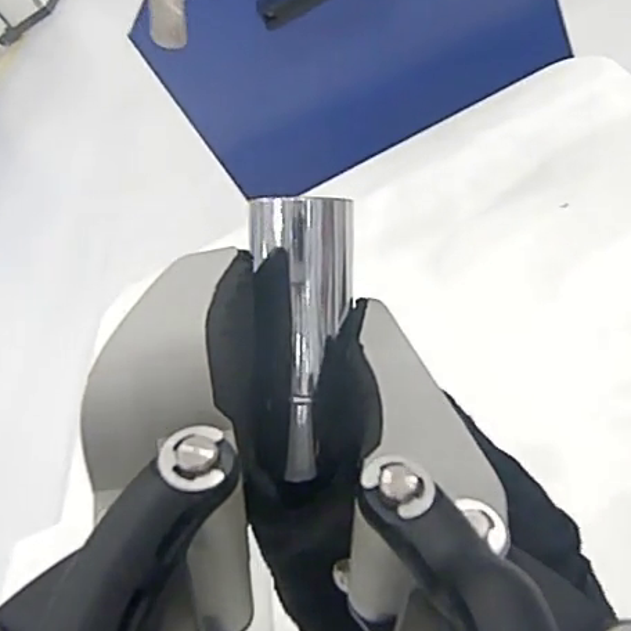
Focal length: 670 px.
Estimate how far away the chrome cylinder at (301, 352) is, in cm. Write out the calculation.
True size ≈ 4.9 cm
Edges: (299, 195), (304, 480)
Size in pixels = sqrt((304 - 299)^2 + (480 - 195)^2) = 285 px
Depth = focal length * true size / size in pixels = 670 * 4.9 / 285 = 11.5 cm
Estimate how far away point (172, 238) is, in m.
2.105
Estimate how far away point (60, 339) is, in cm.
203.7
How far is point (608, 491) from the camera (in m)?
0.360
